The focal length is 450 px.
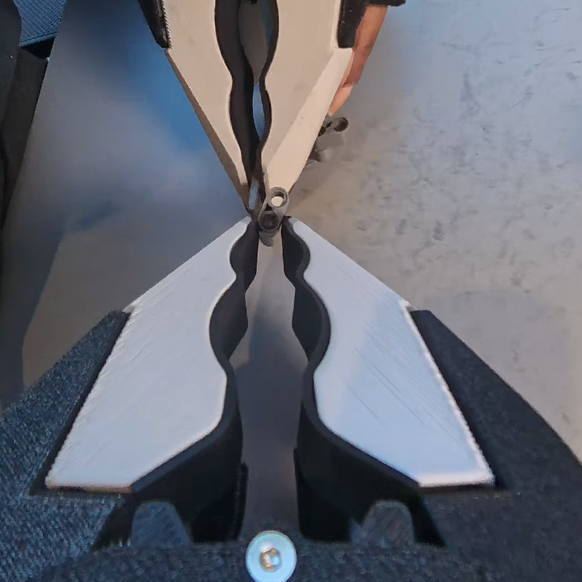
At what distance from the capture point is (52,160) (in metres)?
0.217

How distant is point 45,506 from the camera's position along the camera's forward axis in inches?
2.39

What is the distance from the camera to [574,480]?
0.220 ft

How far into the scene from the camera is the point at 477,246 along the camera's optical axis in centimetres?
16.4

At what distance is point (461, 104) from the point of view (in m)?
0.183

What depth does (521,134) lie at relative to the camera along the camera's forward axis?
0.570ft

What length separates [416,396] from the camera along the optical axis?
0.078m

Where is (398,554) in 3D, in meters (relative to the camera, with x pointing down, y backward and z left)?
(0.030, -0.054, -0.012)

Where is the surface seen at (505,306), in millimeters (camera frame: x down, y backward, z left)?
(4, -155, -72)

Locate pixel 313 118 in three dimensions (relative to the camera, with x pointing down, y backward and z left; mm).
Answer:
(-58, -147, -7)

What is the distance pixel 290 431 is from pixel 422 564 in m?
0.105

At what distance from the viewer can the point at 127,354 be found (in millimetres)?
84

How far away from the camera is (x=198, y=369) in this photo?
81 millimetres
